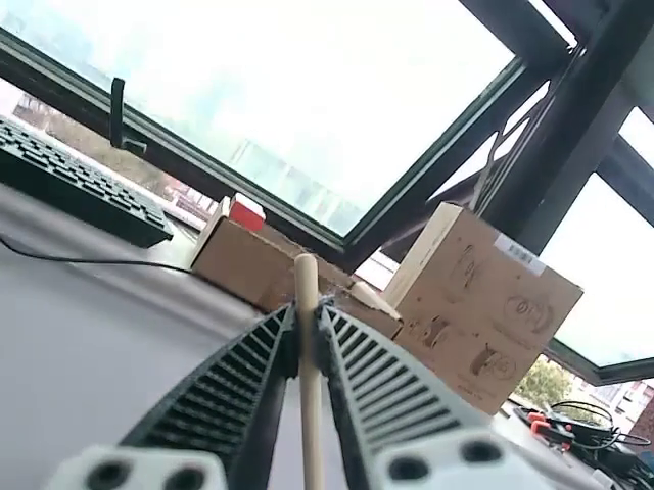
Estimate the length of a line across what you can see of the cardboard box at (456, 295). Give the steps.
Real size ≈ 18.7 cm
Edges: (405, 259), (537, 354)
Size in the image = √((537 - 405)² + (354 - 259)²) = 163 px
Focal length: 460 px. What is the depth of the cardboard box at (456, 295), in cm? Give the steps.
Distance = focal length · real size / size in the image = 460 · 18.7 / 163 = 52.8 cm
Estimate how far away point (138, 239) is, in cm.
35.0
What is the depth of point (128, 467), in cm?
7.2
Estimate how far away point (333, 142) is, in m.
0.767
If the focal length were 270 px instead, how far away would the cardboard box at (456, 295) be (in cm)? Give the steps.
Distance = focal length · real size / size in the image = 270 · 18.7 / 163 = 31.0 cm
